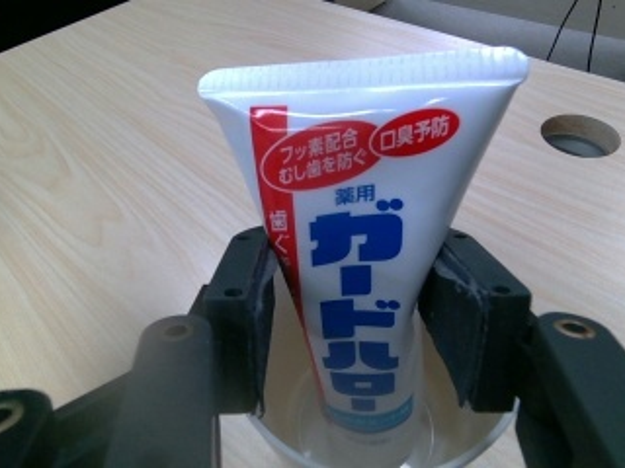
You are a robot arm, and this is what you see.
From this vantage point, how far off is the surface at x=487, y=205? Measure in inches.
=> 10.1 in
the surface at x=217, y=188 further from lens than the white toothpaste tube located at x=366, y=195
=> yes
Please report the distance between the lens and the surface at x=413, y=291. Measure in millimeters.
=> 87 mm
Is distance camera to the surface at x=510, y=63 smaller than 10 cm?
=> yes
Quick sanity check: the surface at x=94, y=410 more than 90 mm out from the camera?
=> no
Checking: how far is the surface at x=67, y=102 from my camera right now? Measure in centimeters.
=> 39.0 cm
